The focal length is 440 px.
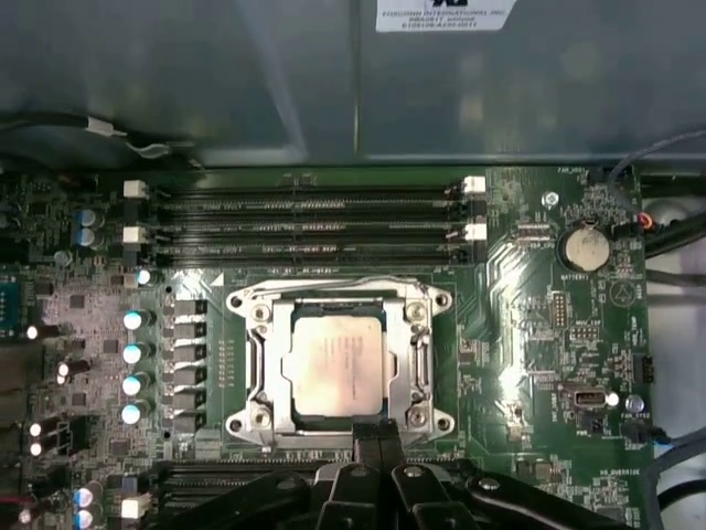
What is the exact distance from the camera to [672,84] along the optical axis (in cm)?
13.3

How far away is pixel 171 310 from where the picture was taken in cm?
20.0

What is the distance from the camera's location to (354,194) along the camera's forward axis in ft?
0.66

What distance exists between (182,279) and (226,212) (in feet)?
0.12

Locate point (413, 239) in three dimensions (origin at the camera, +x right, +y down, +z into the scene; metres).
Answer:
(0.028, -0.014, 0.200)

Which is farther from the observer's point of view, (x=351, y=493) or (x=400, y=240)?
(x=400, y=240)

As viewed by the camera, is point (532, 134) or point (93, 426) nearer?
point (532, 134)

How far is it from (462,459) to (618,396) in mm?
77

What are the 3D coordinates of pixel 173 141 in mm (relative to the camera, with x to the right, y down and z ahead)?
(-74, -53, 181)

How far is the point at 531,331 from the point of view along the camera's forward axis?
7.89 inches

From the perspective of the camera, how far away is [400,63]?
119 millimetres

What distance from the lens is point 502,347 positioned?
200 mm

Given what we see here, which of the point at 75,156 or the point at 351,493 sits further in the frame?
the point at 75,156

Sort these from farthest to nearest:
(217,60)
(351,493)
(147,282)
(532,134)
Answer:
(147,282)
(532,134)
(217,60)
(351,493)

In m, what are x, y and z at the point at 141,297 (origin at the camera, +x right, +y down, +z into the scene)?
(-0.097, 0.013, 0.202)

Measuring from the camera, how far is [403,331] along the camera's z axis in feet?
0.64

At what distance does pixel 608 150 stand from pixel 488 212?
5.8 cm

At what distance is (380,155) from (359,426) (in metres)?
0.11

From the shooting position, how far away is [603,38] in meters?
0.11

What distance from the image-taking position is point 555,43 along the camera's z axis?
4.35 inches

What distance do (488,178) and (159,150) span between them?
14.8 cm

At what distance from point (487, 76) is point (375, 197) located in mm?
83

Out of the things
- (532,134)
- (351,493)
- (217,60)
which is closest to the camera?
(351,493)
